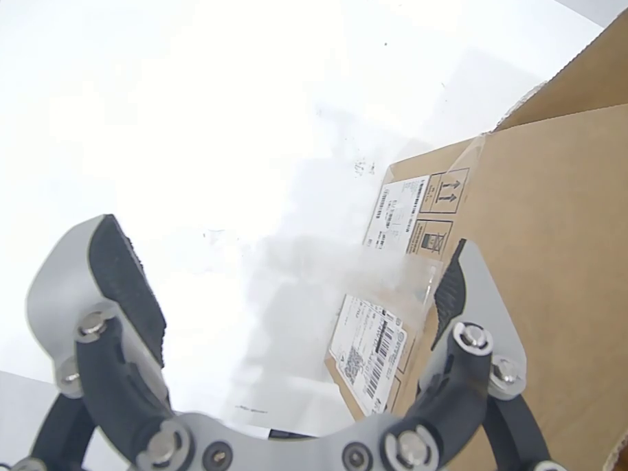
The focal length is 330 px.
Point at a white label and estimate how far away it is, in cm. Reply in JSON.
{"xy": [367, 340], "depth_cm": 28.0}
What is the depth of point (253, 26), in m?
0.337
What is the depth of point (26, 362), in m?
0.330
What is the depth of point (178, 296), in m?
0.346
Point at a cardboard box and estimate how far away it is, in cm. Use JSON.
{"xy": [600, 202], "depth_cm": 12.5}
